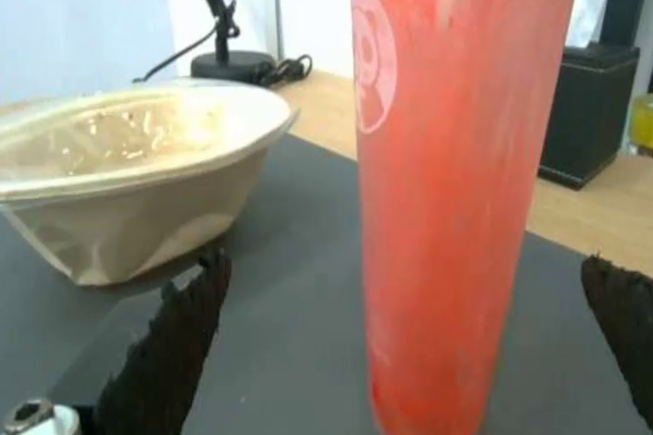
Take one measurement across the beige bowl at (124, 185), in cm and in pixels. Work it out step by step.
Actual size: about 12.9 cm
Opposite edges: (108, 94), (141, 272)
Apparent size = sqrt((141 - 108)^2 + (272 - 94)^2) = 181 px
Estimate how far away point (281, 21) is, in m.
0.892
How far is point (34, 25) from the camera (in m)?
0.897
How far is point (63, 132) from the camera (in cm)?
30.4
